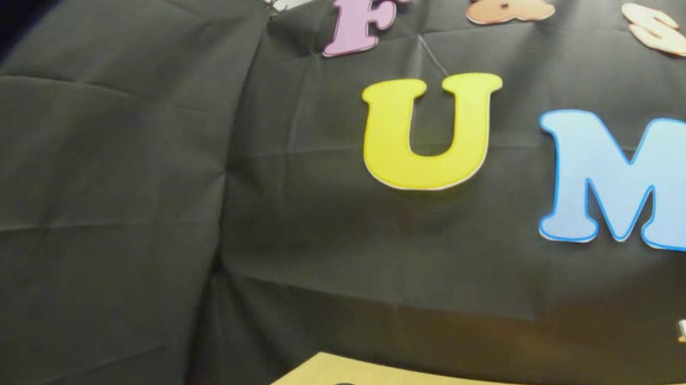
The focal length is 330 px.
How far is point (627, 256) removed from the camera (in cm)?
45.0

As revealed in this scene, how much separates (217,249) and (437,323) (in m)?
0.74

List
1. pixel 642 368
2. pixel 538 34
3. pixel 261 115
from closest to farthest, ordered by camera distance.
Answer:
pixel 642 368 < pixel 538 34 < pixel 261 115

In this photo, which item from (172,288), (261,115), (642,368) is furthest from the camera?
(261,115)

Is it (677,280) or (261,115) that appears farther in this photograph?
(261,115)

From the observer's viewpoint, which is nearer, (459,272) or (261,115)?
(459,272)

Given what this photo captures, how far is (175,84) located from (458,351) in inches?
47.59

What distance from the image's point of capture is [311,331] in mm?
773

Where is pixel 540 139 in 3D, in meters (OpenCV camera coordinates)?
(0.408, -0.150, 0.591)

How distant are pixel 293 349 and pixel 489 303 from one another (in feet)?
1.84

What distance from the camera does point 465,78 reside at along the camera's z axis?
70.4 cm

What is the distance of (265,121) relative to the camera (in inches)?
39.18

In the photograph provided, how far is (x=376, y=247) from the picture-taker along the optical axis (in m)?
0.72

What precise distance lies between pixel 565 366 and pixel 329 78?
105.3 cm

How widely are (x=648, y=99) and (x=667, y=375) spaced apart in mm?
762

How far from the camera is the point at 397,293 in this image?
2.214 feet

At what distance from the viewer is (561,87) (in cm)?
58.9

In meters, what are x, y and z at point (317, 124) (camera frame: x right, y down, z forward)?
(-0.077, -0.217, 0.889)

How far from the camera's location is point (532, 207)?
1.883 feet

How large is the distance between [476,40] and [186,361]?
134.4cm

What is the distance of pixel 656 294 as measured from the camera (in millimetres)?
391

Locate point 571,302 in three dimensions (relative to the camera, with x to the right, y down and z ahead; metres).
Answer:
(0.456, 0.236, 0.489)
